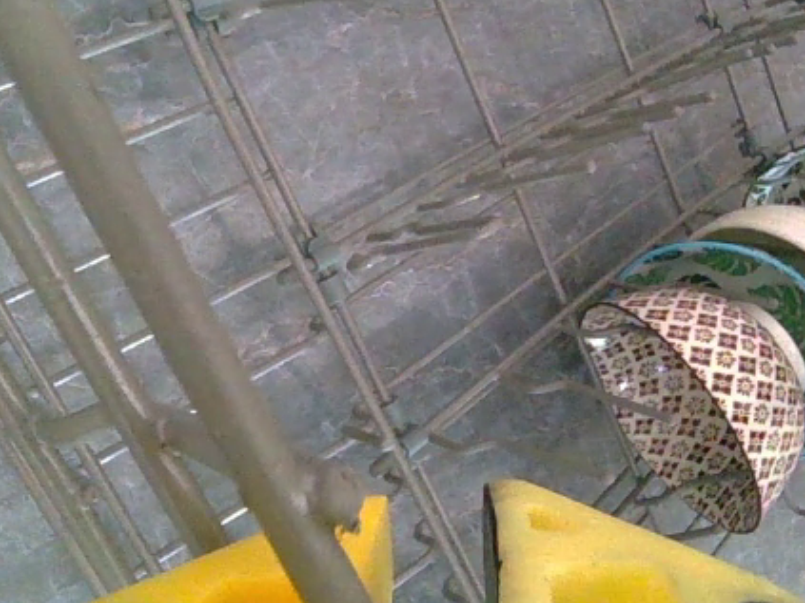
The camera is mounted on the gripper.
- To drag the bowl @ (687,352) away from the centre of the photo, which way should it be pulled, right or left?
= right
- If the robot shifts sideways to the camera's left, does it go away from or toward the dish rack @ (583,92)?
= away from
